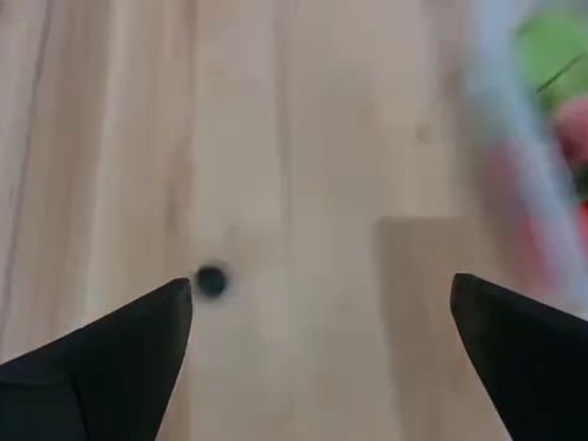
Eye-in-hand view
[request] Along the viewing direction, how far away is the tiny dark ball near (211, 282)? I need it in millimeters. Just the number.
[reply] 176
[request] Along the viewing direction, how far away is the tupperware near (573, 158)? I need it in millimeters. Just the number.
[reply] 195
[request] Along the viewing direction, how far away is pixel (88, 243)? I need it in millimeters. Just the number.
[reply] 175
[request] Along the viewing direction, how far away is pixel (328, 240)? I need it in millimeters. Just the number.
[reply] 191
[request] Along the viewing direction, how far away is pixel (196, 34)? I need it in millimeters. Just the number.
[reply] 218
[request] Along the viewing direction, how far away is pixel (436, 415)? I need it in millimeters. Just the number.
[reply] 173
